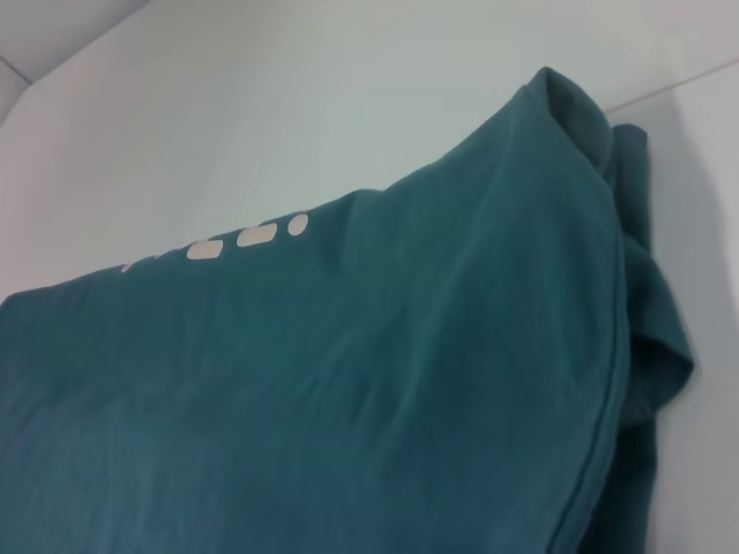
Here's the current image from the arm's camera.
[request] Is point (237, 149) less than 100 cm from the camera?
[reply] yes
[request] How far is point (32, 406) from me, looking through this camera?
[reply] 47.9 cm
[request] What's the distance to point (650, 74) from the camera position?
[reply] 34.2 cm
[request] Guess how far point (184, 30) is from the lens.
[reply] 81.1 cm
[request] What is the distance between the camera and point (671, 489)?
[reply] 23.1 cm
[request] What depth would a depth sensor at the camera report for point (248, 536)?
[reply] 30.6 cm
